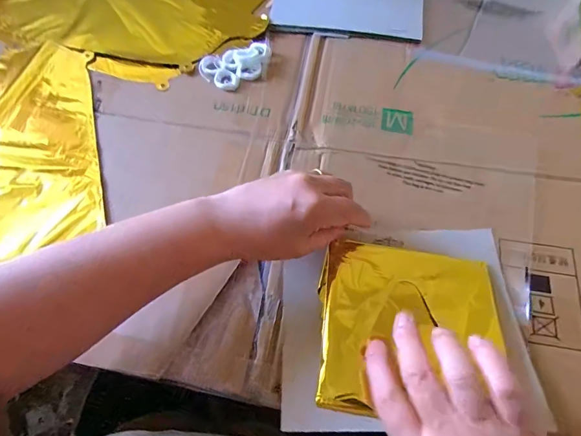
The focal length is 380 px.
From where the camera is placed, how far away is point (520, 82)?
44.4 centimetres

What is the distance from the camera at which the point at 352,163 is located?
38.5 centimetres

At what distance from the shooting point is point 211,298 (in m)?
0.33

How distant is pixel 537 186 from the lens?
0.36 m

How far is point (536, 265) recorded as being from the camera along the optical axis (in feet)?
1.09

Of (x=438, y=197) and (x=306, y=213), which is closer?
(x=306, y=213)

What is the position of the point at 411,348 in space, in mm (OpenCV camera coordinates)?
(77, 83, 241)

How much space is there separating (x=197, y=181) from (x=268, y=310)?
0.496 ft

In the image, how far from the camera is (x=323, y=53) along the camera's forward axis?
467 millimetres

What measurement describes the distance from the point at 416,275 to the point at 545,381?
0.411 feet

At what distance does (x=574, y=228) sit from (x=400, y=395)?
24.6 centimetres

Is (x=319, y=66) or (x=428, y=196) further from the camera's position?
(x=319, y=66)

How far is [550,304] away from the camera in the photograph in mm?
320

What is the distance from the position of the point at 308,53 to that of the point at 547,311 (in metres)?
0.38

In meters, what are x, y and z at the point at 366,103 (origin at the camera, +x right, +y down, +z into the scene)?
(0.085, -0.129, 0.423)

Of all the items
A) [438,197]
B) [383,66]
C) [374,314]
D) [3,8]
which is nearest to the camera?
[374,314]

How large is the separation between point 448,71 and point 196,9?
13.32 inches

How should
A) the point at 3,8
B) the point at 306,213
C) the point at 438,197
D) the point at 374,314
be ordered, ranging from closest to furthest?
the point at 306,213, the point at 374,314, the point at 438,197, the point at 3,8

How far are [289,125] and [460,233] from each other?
0.20 m

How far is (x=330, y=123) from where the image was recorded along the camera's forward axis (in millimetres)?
412

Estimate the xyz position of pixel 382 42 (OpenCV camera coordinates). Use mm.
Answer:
(115, -220, 472)

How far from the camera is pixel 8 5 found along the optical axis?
20.78 inches

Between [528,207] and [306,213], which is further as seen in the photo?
[528,207]
